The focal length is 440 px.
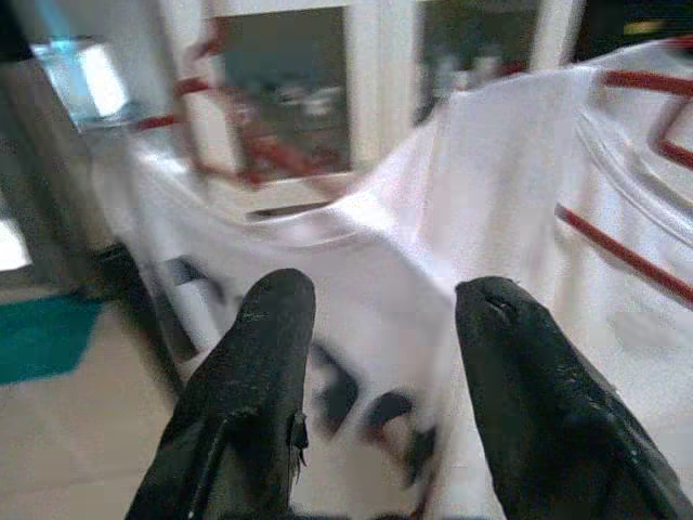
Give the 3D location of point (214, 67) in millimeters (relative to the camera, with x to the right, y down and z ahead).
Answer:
(-243, -357, 795)

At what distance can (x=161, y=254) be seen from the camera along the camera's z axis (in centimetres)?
36.4

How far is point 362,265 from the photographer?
0.251m

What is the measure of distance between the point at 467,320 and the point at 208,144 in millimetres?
851

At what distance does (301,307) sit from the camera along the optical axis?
0.286 feet

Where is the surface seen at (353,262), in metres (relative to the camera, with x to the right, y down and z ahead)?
(0.003, 0.000, 0.253)

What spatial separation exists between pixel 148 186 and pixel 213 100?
0.571m

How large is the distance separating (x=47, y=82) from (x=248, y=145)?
66.4cm

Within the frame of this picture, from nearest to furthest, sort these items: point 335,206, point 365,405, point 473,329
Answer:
1. point 473,329
2. point 335,206
3. point 365,405

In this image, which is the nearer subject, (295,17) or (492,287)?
(492,287)

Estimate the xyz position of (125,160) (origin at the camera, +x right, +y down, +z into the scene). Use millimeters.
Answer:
(-164, -75, 320)

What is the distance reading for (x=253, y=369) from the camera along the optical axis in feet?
0.216

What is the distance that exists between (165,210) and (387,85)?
62.7 centimetres

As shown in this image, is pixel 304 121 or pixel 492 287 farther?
pixel 304 121

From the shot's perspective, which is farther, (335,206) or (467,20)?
(467,20)

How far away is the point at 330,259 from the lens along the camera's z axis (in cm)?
26.0

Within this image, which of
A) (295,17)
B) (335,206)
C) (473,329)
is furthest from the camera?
(295,17)

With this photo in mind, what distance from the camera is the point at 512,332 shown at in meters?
0.073

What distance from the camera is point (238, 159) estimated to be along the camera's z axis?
2.915ft

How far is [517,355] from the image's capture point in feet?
0.230

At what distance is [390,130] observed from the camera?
2.903 ft

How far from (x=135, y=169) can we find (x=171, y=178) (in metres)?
0.029

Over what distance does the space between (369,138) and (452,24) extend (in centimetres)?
25.6
